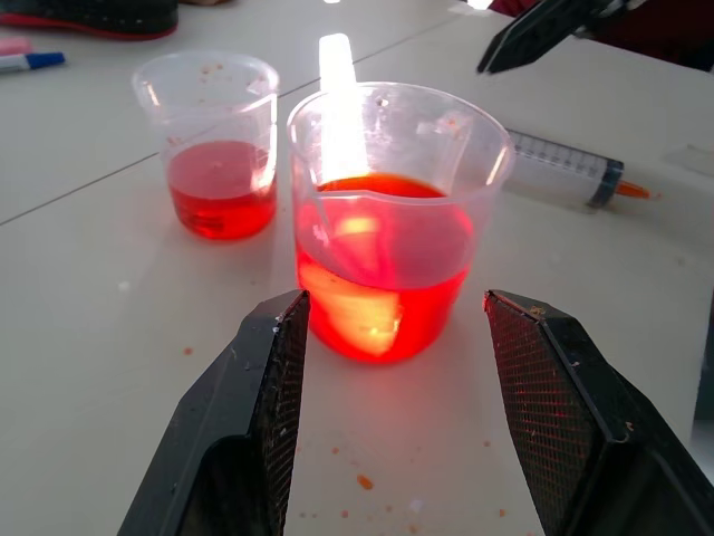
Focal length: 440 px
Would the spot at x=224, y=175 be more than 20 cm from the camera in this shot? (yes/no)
Yes
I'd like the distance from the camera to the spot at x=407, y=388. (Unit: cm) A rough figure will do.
22 cm
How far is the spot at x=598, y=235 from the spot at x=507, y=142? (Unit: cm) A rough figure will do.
17 cm
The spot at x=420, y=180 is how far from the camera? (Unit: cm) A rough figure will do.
24 cm
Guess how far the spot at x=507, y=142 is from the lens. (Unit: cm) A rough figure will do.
19 cm
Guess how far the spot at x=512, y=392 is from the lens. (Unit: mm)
90 mm
